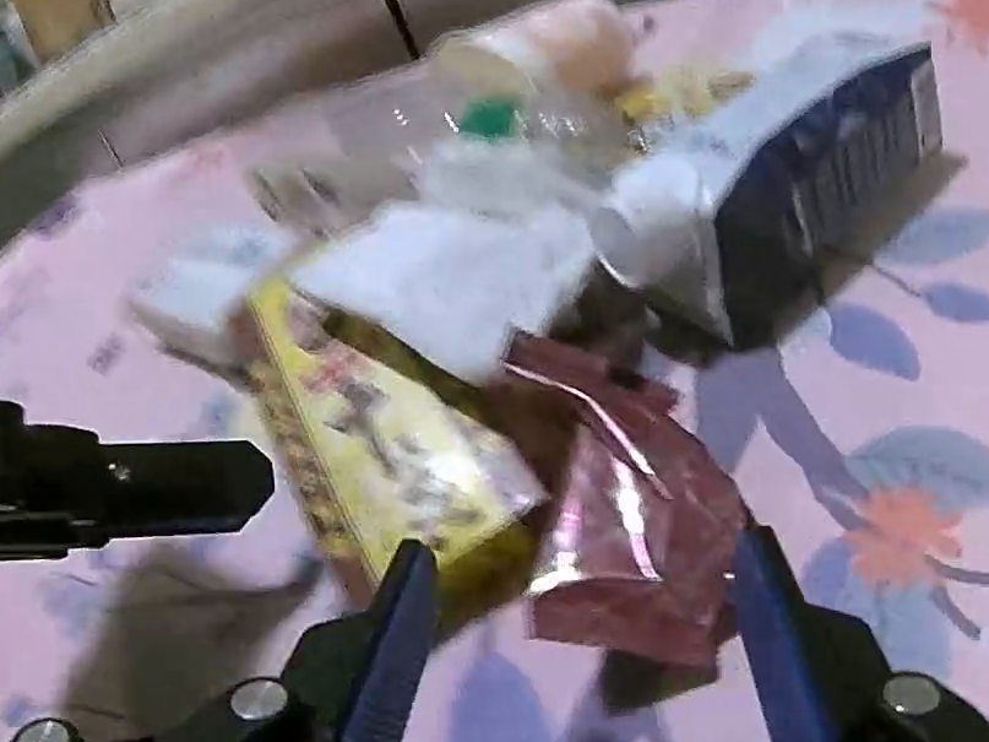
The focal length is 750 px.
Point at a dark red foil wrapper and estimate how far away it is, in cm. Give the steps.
Position in the image: (636, 551)
Endpoints: (552, 507), (737, 491)
Apparent span = √((737 − 552)² + (507 − 491)²) = 186 px
Physical span ≈ 3.9 cm
Depth = focal length × physical span ÷ apparent span = 750 × 3.9 ÷ 186 = 15.7 cm
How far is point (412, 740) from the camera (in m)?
0.165
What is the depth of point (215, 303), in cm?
28.5
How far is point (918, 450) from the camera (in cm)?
17.3
